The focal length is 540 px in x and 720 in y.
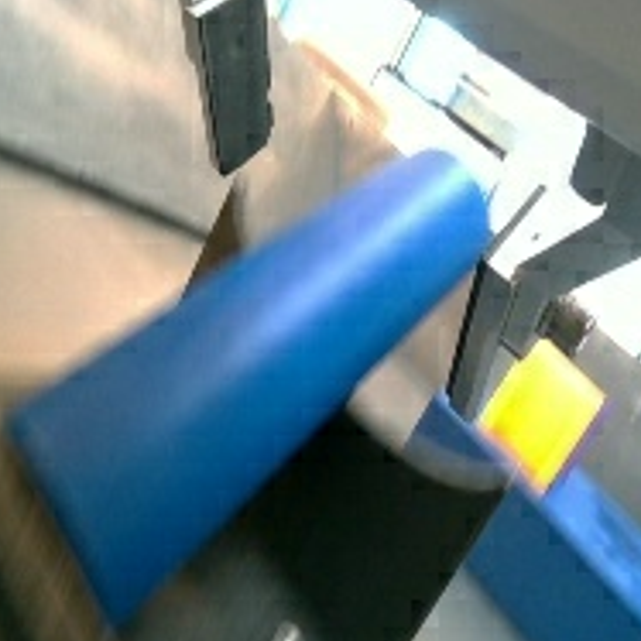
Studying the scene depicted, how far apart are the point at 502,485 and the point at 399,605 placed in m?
0.040

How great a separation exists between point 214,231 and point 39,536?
4.73 inches

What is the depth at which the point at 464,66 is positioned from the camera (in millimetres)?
2240

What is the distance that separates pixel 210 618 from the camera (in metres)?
0.140

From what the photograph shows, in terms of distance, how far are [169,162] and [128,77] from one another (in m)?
0.050

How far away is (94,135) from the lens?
0.333 meters

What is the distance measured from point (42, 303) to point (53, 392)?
0.124 metres

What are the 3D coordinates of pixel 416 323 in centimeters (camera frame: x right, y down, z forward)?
(2.8, 0.1, 15.8)

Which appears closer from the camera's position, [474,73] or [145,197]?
[145,197]

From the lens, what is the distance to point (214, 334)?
0.378 feet

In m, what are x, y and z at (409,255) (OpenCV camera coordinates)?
(0.025, -0.014, 0.152)

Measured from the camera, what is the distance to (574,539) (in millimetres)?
269

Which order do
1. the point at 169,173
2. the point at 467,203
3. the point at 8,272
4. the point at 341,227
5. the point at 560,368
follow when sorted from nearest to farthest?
the point at 341,227 < the point at 467,203 < the point at 8,272 < the point at 560,368 < the point at 169,173

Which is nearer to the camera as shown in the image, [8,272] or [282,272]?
[282,272]

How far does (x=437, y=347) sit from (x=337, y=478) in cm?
43.4

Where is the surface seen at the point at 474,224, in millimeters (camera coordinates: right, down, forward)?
(50, -23, 174)

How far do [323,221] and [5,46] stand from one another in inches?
9.35

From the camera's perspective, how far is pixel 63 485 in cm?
9.1

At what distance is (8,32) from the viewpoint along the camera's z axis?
291mm

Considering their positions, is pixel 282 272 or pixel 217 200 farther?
pixel 217 200

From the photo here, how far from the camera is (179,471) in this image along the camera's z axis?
10.3 cm

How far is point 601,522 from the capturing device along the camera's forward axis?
0.358 meters

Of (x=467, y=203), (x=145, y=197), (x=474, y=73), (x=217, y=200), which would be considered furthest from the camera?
(x=474, y=73)
